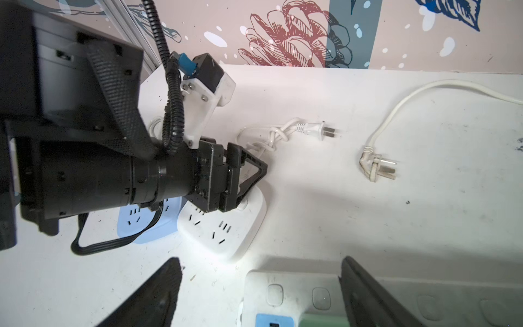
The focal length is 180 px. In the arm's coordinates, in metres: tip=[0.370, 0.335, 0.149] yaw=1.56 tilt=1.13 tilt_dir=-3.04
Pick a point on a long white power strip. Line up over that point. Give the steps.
Long white power strip: pixel (297, 294)
Going straight down, the gripper lands at: (284, 285)
Offset right in the picture ~ 0.012 m
Offset up in the picture ~ -0.007 m
Picture right, in the arm's axes = (cos(yaw), sin(yaw)) = (cos(1.56), sin(1.56)) = (0.011, 1.000)
Picture up, in the arm's axes = (-sin(yaw), cos(yaw)) = (-1.000, 0.011)
Move = offset right * picture right + offset up * picture up = 0.012 * (0.011, 1.000) + (-0.007) * (-1.000, 0.011) = (0.007, 0.012) m
Goal = tip + move = (0.370, 0.335) + (0.007, 0.012) = (0.377, 0.347) m
Length of the move = sqrt(0.007**2 + 0.012**2) = 0.014 m
Lined up to begin with (within 0.02 m)? 0.014 < 0.02, so yes
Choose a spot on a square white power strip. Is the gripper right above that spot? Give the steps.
Square white power strip: pixel (223, 226)
Going straight down, the gripper lands at: (284, 285)
Offset right in the picture ~ -0.067 m
Offset up in the picture ~ 0.057 m
Picture right, in the arm's axes = (cos(yaw), sin(yaw)) = (cos(1.56), sin(1.56)) = (0.011, 1.000)
Picture up, in the arm's axes = (-sin(yaw), cos(yaw)) = (-1.000, 0.011)
Move = offset right * picture right + offset up * picture up = -0.067 * (0.011, 1.000) + 0.057 * (-1.000, 0.011) = (-0.058, -0.066) m
Goal = tip + move = (0.370, 0.335) + (-0.058, -0.066) = (0.312, 0.269) m
Length of the move = sqrt((-0.058)**2 + (-0.066)**2) = 0.088 m
Lined up (within 0.02 m)? 0.088 >= 0.02, so no
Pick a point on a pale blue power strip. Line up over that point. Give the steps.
Pale blue power strip: pixel (142, 223)
Going straight down, the gripper lands at: (284, 285)
Offset right in the picture ~ -0.184 m
Offset up in the picture ~ 0.069 m
Picture right, in the arm's axes = (cos(yaw), sin(yaw)) = (cos(1.56), sin(1.56)) = (0.011, 1.000)
Picture up, in the arm's axes = (-sin(yaw), cos(yaw)) = (-1.000, 0.011)
Move = offset right * picture right + offset up * picture up = -0.184 * (0.011, 1.000) + 0.069 * (-1.000, 0.011) = (-0.071, -0.183) m
Goal = tip + move = (0.370, 0.335) + (-0.071, -0.183) = (0.299, 0.152) m
Length of the move = sqrt((-0.071)**2 + (-0.183)**2) = 0.196 m
Lined up to begin with (within 0.02 m)? 0.196 >= 0.02, so no
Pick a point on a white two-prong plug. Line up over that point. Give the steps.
White two-prong plug: pixel (315, 130)
Going straight down, the gripper lands at: (284, 285)
Offset right in the picture ~ 0.066 m
Offset up in the picture ~ 0.200 m
Picture right, in the arm's axes = (cos(yaw), sin(yaw)) = (cos(1.56), sin(1.56)) = (0.011, 1.000)
Picture up, in the arm's axes = (-sin(yaw), cos(yaw)) = (-1.000, 0.011)
Move = offset right * picture right + offset up * picture up = 0.066 * (0.011, 1.000) + 0.200 * (-1.000, 0.011) = (-0.199, 0.068) m
Goal = tip + move = (0.370, 0.335) + (-0.199, 0.068) = (0.171, 0.403) m
Length of the move = sqrt((-0.199)**2 + 0.068**2) = 0.210 m
Lined up to begin with (within 0.02 m)? 0.210 >= 0.02, so no
